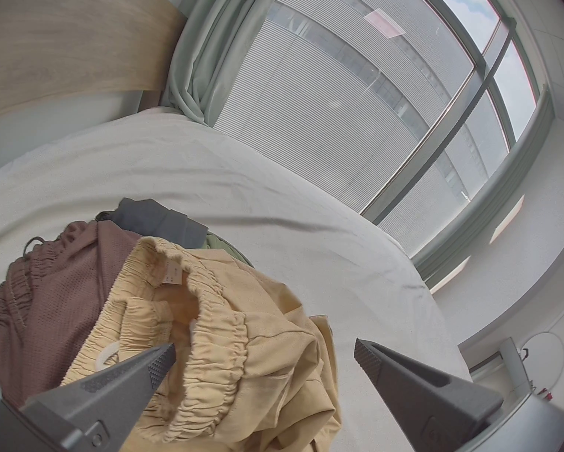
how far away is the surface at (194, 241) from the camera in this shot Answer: 24.6 cm.
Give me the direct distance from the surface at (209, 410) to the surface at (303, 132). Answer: 127.8 cm.
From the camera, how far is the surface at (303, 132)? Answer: 114.0 cm.
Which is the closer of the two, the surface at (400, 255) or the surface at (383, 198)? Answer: The surface at (400, 255).
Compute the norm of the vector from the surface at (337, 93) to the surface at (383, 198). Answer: 82.2 cm.
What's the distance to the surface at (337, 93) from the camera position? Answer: 102.7 cm.
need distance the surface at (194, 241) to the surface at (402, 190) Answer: 148.7 cm.
